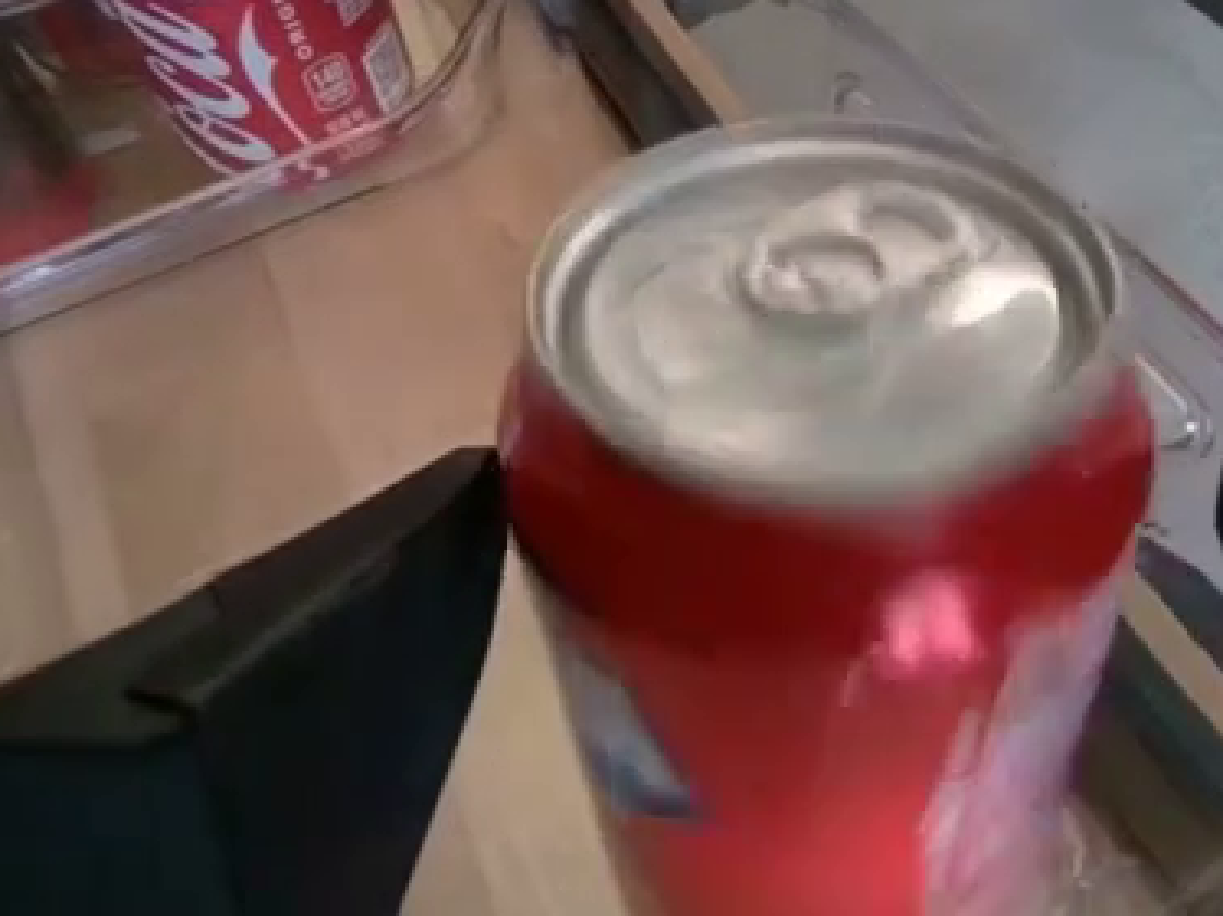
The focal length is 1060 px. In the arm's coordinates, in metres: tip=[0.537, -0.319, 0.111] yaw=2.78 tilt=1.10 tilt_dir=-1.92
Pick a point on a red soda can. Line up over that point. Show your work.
Red soda can: pixel (828, 299)
Spot straight below the gripper: (869, 509)
Error right in the picture ≈ -0.005 m
Error up in the picture ≈ 0.005 m
Picture right, in the arm's axes = (cos(yaw), sin(yaw)) = (cos(2.78), sin(2.78)) = (-0.935, 0.354)
Picture up, in the arm's axes = (-sin(yaw), cos(yaw)) = (-0.354, -0.935)
Move = error right × picture right + error up × picture up = -0.005 × (-0.935, 0.354) + 0.005 × (-0.354, -0.935) = (0.003, -0.006) m
Goal = tip + move = (0.537, -0.319) + (0.003, -0.006) = (0.540, -0.325) m
Length of the move = √(0.003² + (-0.006)²) = 0.007 m
Already lined up (within 0.02 m)? 0.007 < 0.02, so yes
